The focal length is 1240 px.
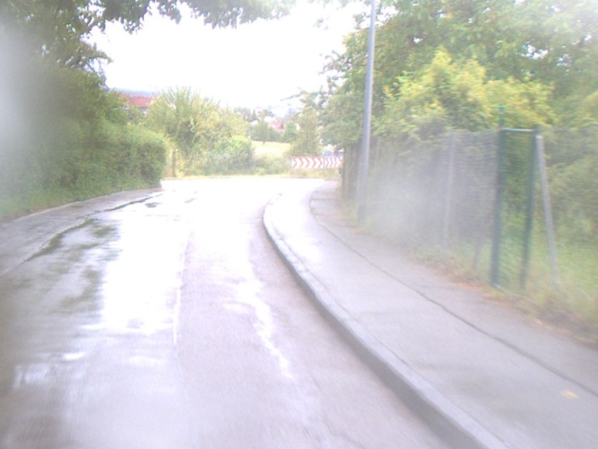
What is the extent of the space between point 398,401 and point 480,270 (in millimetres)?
5634

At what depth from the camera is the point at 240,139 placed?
73.7 metres

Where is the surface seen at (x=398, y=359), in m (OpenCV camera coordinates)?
(0.65, 0.84, 8.37)

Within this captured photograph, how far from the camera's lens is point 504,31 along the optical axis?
96.2 ft

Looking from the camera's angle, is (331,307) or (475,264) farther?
(475,264)

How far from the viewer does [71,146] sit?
28.8 meters

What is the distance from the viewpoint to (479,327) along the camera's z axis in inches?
388

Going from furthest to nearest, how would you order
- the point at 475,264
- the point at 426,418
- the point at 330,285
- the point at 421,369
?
the point at 475,264
the point at 330,285
the point at 421,369
the point at 426,418

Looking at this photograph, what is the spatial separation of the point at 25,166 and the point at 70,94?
5.78 metres

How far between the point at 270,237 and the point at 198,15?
3.96 metres

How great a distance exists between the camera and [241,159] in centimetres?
7225

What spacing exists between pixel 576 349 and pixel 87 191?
22930 mm

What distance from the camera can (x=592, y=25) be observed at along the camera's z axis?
89.3 ft

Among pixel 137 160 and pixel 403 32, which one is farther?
pixel 137 160

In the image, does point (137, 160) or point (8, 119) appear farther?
point (137, 160)

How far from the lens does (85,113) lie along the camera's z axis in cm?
3081

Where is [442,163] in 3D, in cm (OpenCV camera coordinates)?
(180, -75, 1601)

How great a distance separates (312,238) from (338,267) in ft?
13.2

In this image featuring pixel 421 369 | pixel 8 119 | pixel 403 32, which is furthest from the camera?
pixel 403 32

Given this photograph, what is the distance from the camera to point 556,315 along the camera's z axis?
10.4 metres

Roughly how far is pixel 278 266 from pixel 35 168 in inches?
439

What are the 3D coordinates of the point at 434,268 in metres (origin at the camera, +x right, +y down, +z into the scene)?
(1.53, 0.48, 14.56)

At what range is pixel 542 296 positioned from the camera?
430 inches
